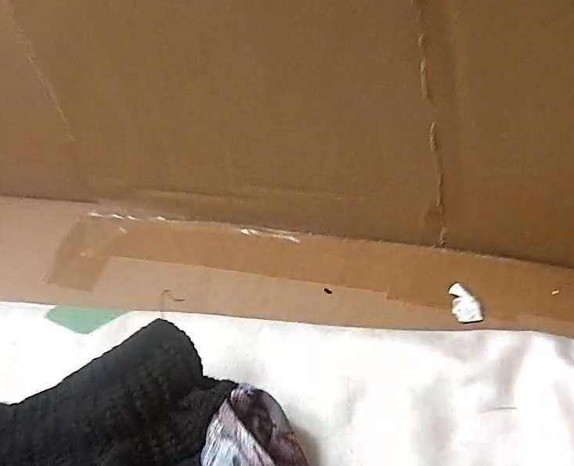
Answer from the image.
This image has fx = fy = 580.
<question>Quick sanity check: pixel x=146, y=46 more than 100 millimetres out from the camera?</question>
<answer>Yep.</answer>
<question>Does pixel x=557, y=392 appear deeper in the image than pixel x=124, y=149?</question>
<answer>Nope.</answer>
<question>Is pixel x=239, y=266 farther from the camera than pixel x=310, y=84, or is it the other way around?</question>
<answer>pixel x=239, y=266</answer>
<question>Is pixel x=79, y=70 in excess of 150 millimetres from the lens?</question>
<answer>Yep.</answer>
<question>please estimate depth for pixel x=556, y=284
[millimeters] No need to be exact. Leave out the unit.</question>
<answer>243</answer>
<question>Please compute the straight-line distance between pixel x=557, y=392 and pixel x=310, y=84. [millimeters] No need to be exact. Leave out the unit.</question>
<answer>156</answer>
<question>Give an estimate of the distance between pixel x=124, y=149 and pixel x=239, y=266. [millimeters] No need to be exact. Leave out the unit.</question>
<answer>97</answer>
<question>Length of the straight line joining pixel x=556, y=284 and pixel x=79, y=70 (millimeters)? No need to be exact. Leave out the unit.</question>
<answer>257</answer>
